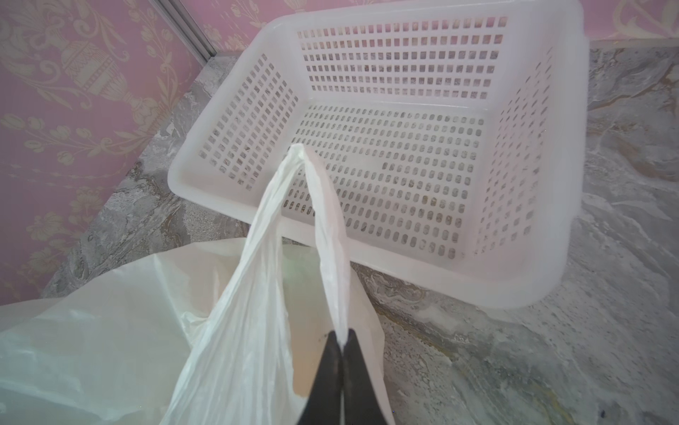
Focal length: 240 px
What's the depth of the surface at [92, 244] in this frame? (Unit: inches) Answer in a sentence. From the lens, the surface at [92, 244] is about 16.6 in away.
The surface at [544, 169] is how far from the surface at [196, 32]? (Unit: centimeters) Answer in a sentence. A string stretched from the surface at [196, 32] to the surface at [544, 169] would measure 73.6 cm.
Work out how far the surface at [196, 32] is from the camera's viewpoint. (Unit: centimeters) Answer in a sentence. Relative to the camera, the surface at [196, 32] sits at a depth of 57.2 cm.
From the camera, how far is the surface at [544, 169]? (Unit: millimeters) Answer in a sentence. The estimated depth of the surface at [544, 169] from the camera is 157 mm.
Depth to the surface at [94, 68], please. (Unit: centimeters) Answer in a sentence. Relative to the camera, the surface at [94, 68] sits at a depth of 45.8 cm.
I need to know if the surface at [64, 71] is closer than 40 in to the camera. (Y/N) Y
